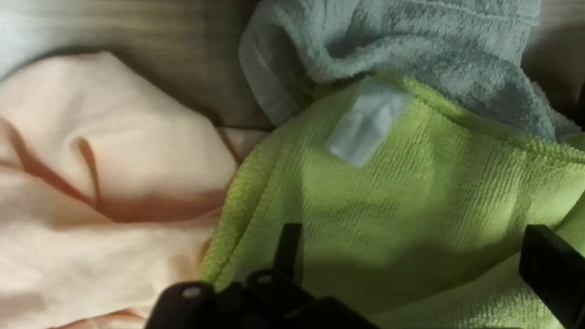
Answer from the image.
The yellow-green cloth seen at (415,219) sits 17.0cm from the camera.
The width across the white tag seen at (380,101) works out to 1.7cm.
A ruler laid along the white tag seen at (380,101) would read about 3.4cm.
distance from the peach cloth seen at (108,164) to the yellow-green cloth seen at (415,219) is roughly 12.1cm
